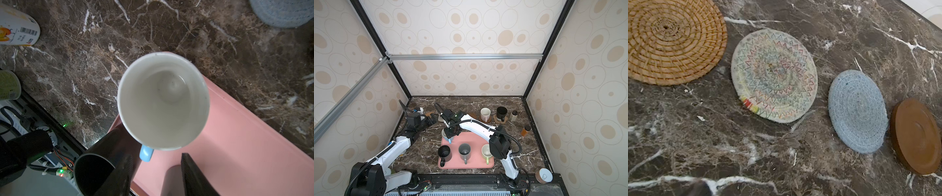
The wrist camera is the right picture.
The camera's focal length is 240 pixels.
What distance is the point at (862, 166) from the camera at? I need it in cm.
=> Roughly 31.2 cm
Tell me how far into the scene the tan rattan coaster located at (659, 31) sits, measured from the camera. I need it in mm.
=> Roughly 249 mm
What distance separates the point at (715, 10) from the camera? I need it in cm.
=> Roughly 27.5 cm
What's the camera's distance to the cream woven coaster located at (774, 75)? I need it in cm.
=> Roughly 28.3 cm
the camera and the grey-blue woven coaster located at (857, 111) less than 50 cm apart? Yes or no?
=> Yes
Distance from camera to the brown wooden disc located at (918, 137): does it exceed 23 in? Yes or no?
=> No
